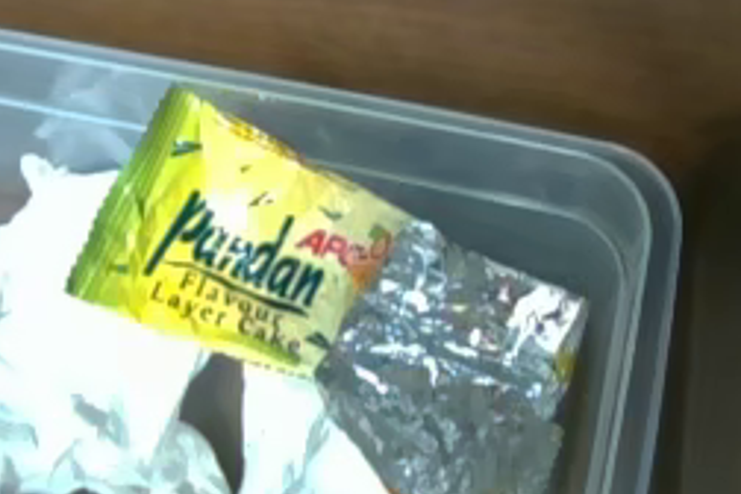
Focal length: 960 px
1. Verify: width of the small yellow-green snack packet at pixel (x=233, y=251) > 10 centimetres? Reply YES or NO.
NO.
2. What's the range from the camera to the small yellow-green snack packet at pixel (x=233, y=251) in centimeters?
24.1
